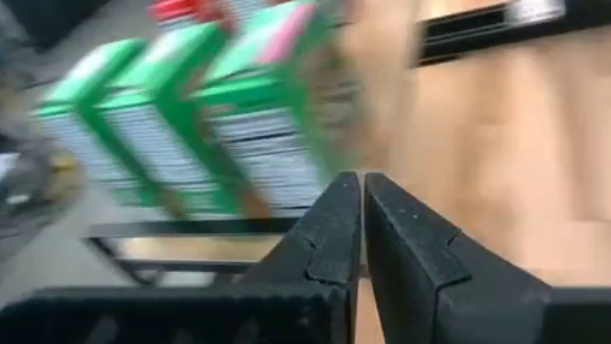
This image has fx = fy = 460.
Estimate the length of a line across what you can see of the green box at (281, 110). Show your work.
Actual size ≈ 7.4 cm
Opposite edges: (229, 150), (344, 64)
Size in pixels = √((344 - 229)² + (150 - 64)²) = 144 px
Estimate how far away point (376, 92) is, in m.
0.362
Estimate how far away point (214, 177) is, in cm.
25.6
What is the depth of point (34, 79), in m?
4.522
